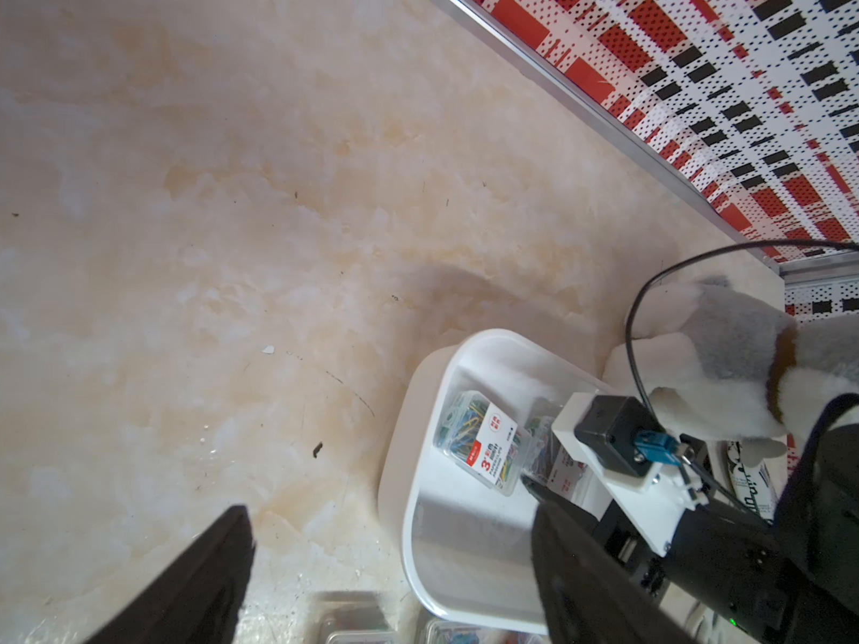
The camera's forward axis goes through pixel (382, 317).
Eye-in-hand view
How far is the grey-and-white plush dog from the fingertips along the camera's axes (x right, y down, z forward)? Express x, y, z in cm as the signed offset from the fingertips to it.

(30.2, -0.9, 20.4)

